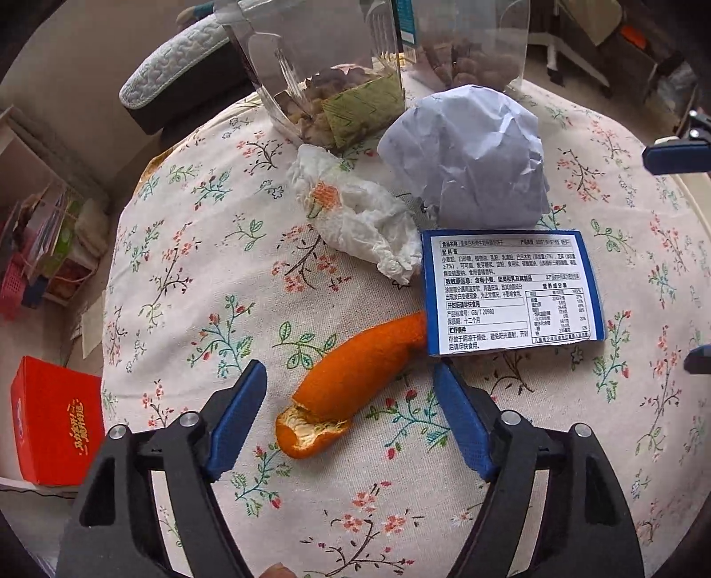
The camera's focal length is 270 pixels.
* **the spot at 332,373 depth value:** 10 centimeters.
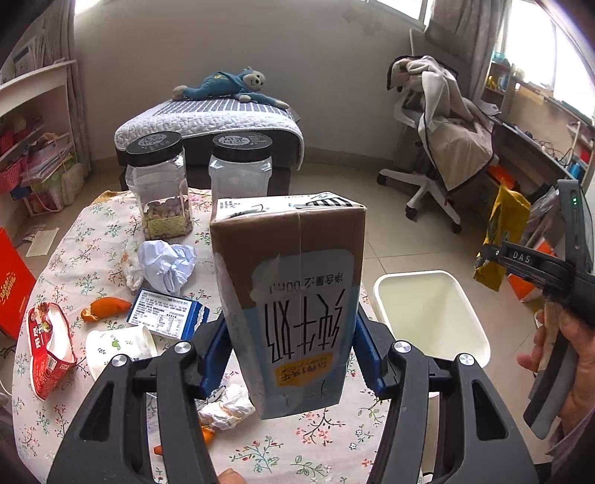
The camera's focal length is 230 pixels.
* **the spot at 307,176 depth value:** 114 centimeters.
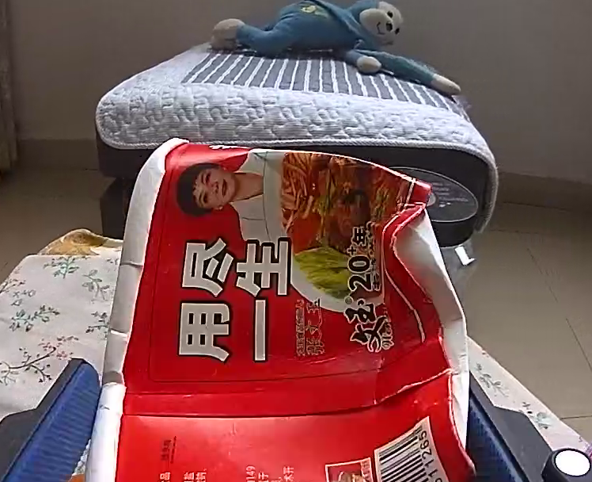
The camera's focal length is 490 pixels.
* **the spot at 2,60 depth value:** 108 centimeters.
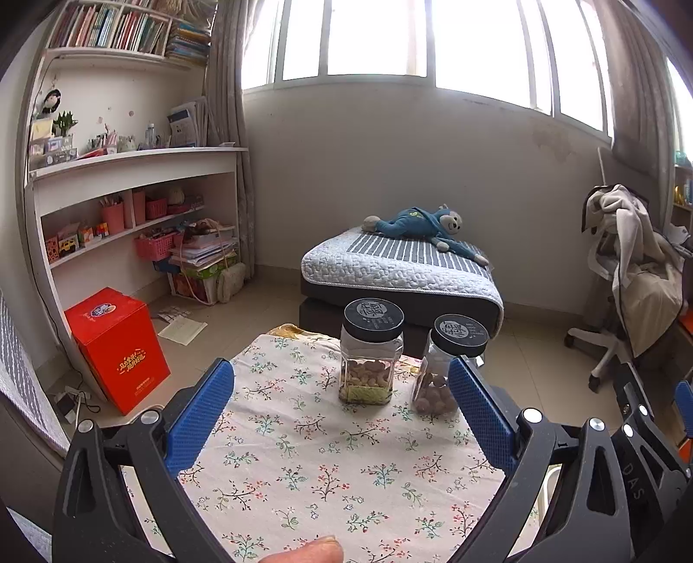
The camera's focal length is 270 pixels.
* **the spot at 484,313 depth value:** 60 centimeters.
